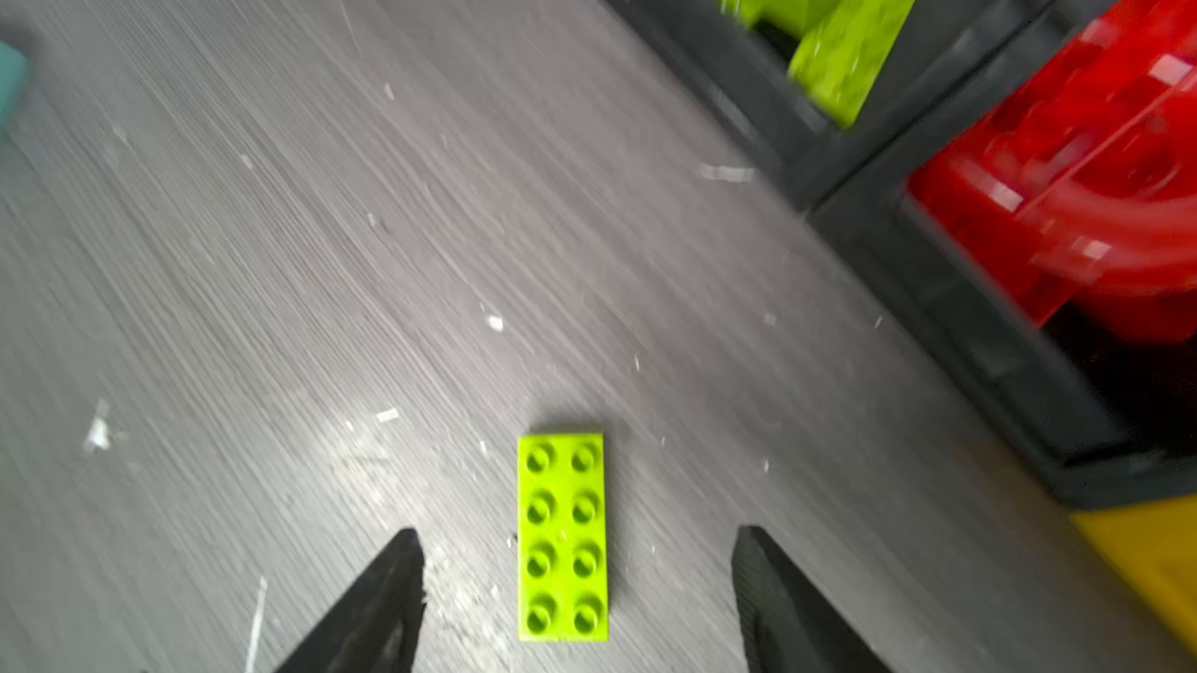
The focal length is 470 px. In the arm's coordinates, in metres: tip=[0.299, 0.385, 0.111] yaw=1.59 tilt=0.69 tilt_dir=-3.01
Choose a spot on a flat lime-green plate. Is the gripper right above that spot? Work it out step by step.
Flat lime-green plate: pixel (562, 538)
Going straight down, the gripper lands at: (599, 481)
Error right in the image ≈ -0.013 m
Error up in the image ≈ -0.018 m
Image right, in the arm's axes = (cos(yaw), sin(yaw)) = (cos(1.59), sin(1.59)) = (-0.019, 1.000)
Image up, in the arm's axes = (-sin(yaw), cos(yaw)) = (-1.000, -0.019)
Move = error right × image right + error up × image up = -0.013 × (-0.019, 1.000) + (-0.018) × (-1.000, -0.019) = (0.018, -0.013) m
Goal = tip + move = (0.299, 0.385) + (0.018, -0.013) = (0.317, 0.372) m
Length of the move = √(0.018² + (-0.013)²) = 0.022 m
Lined up (within 0.02 m)? 0.022 ≥ 0.02, so no
